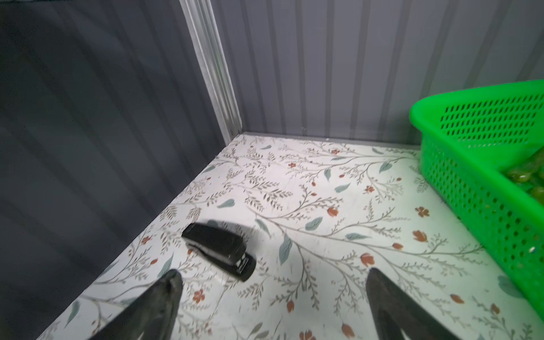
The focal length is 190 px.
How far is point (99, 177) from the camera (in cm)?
27.4
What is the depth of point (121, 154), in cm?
29.7
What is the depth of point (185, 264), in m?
0.257
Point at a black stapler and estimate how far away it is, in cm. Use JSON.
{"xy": [219, 254], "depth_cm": 21.0}
